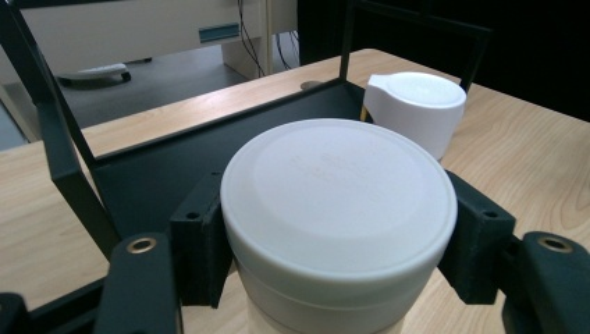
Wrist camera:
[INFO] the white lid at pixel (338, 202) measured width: 49 mm
